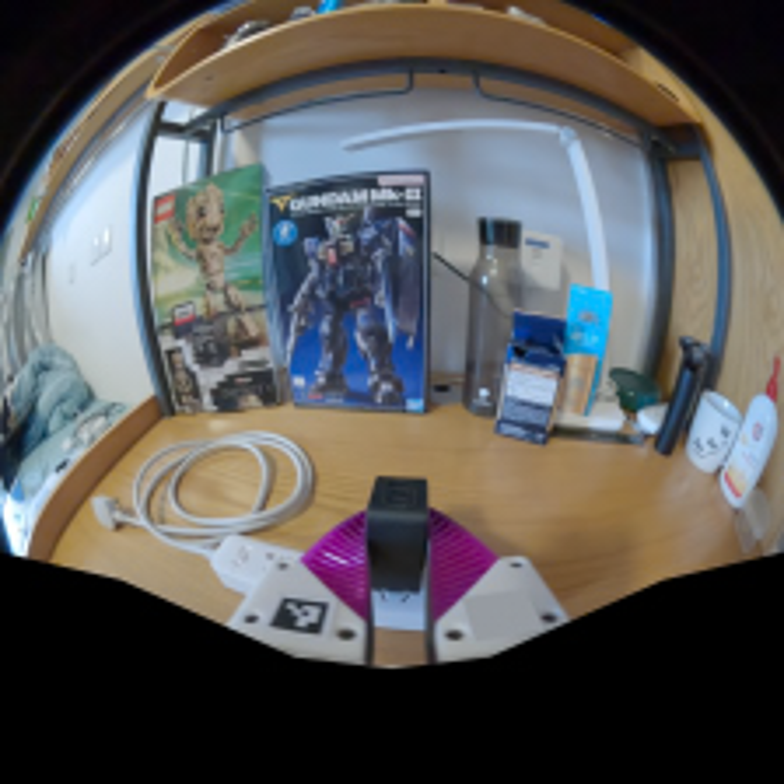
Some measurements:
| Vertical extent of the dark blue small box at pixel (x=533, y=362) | 14 cm. |
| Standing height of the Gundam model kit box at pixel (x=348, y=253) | 29 cm. |
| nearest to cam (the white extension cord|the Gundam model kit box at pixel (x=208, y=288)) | The white extension cord. |
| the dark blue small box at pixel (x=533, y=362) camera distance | 30 cm. |
